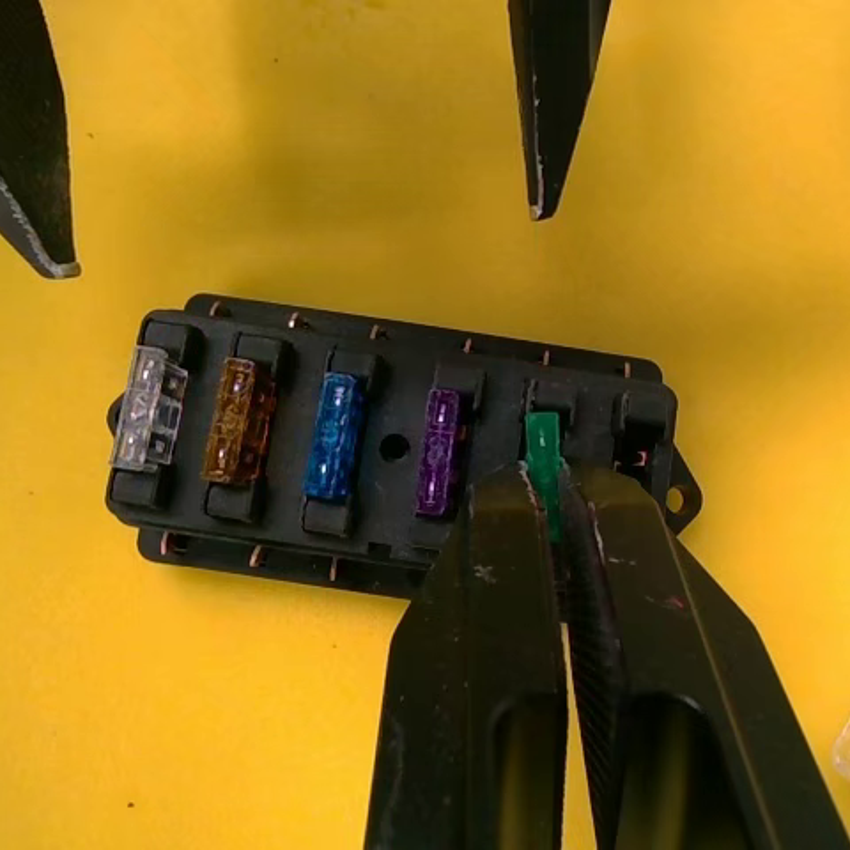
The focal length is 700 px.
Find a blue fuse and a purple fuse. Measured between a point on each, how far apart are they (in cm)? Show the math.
Blue fuse: pixel (337, 429), depth: about 11.7 cm
Purple fuse: pixel (443, 434), depth: about 11.7 cm
Difference in the image plane: about 1.8 cm
Depth difference = 11.7 - 11.7 = 0.0 cm
Total distance = sqrt(difference in the image plane^2 + depth difference^2) = sqrt(1.8^2 + 0.0^2) = 1.8 cm
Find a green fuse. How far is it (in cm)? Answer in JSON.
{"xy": [542, 425], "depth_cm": 10.9}
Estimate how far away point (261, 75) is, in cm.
15.4
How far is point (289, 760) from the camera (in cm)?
13.4
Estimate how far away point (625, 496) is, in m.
0.081
